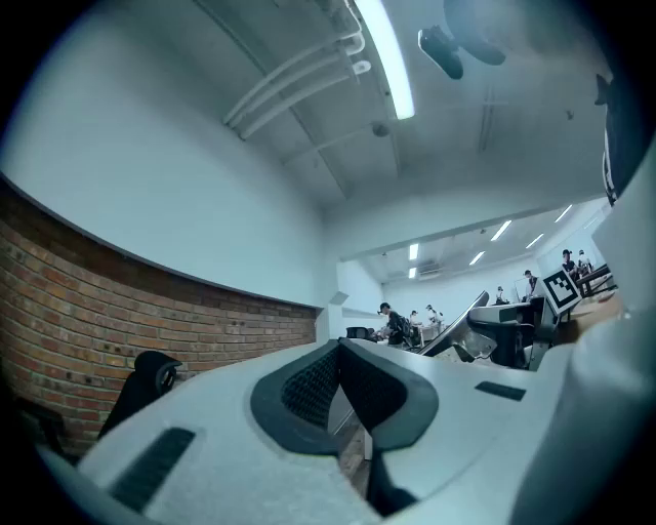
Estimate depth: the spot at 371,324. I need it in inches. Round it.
172 in.
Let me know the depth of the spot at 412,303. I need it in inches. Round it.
207 in.
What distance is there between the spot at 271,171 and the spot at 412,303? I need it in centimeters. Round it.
582 cm.
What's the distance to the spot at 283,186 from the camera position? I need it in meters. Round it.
1.69 m.
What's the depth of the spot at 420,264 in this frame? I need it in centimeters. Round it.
512 cm.
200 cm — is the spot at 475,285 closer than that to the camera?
No.
